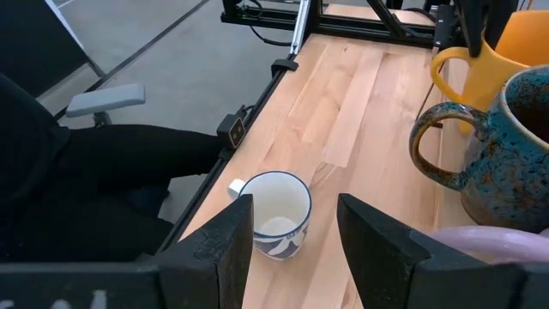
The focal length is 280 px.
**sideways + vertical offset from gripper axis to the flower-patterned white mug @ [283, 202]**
0.001 meters right / 0.107 meters down.

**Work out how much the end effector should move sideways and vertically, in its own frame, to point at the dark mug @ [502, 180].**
0.142 meters right / 0.024 meters down.

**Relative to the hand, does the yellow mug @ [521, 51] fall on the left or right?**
Right.

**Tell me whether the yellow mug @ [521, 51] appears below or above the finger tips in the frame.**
Above.

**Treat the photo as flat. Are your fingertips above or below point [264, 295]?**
Above.

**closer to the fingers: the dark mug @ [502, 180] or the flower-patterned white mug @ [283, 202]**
The dark mug.

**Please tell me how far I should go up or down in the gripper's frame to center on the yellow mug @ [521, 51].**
0.057 meters up.

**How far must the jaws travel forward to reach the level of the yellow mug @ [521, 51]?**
0.184 meters.

